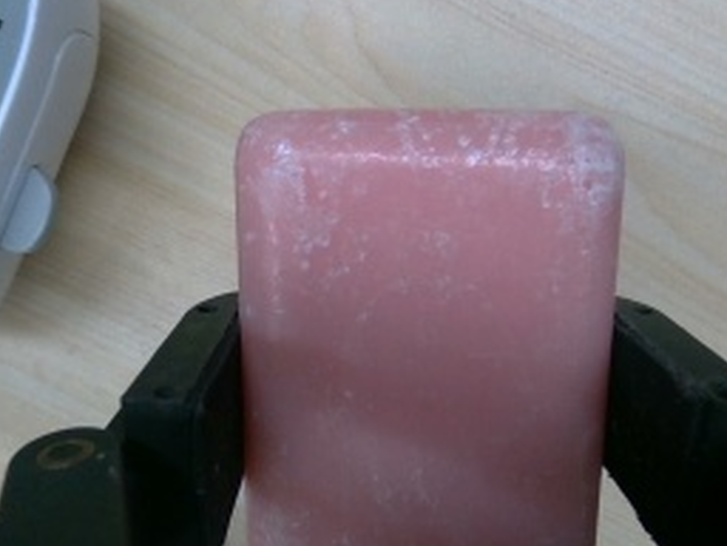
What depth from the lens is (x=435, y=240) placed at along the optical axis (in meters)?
0.079

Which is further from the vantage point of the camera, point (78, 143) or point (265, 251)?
point (78, 143)

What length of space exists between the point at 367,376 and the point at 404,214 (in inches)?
0.87

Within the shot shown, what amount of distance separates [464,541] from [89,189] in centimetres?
14.8

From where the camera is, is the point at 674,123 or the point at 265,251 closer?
the point at 265,251

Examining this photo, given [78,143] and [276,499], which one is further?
[78,143]

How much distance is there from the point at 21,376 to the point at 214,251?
0.239ft

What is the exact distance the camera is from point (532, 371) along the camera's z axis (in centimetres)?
8.1

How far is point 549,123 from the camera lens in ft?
0.258

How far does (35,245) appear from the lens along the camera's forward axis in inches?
5.25

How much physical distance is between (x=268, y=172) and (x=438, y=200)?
0.022 metres

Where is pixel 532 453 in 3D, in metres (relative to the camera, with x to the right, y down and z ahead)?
(0.023, 0.025, 0.083)

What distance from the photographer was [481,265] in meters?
0.079

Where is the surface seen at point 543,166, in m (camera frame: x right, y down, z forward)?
(0.022, -0.013, 0.077)

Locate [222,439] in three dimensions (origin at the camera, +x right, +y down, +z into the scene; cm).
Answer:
(-1.8, 2.1, 7.9)

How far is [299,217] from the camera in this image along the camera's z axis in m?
0.079

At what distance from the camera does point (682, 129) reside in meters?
0.172

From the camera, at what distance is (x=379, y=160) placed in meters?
0.077

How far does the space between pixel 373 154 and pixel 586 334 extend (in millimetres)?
36

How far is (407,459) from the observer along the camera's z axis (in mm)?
84

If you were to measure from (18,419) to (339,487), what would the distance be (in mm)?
149
